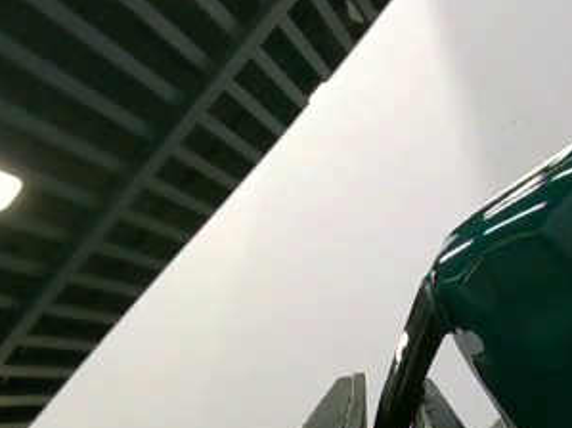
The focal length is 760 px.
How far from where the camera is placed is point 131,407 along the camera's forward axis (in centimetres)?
93.3

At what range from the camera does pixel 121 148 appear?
108.07 inches

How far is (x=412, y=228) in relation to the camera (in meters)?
0.861

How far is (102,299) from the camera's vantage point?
3.105 meters

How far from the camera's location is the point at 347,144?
3.030 ft

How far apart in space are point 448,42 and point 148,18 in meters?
1.728

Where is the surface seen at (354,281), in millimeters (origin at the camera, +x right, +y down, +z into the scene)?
(80, 79, 869)

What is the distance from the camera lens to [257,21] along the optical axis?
281.1 centimetres

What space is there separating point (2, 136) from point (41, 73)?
218mm

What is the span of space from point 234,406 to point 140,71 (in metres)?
1.855

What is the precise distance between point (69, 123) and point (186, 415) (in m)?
1.798

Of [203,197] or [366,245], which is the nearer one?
[366,245]

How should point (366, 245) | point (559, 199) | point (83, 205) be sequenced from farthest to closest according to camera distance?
point (83, 205) → point (366, 245) → point (559, 199)

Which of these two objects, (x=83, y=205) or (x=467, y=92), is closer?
(x=467, y=92)

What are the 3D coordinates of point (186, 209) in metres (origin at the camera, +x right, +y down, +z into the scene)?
(-0.392, -0.014, 3.137)

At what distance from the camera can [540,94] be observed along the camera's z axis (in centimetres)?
84.4

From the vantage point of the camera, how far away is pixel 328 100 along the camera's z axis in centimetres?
95.1

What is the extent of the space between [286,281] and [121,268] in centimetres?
225.6

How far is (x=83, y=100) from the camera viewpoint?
2.473 m

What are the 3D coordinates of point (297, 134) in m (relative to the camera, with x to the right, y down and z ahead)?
(0.016, -0.097, 0.954)

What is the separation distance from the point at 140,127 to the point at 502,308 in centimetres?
267.8

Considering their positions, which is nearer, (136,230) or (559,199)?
(559,199)

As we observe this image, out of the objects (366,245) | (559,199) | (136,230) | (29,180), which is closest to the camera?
(559,199)
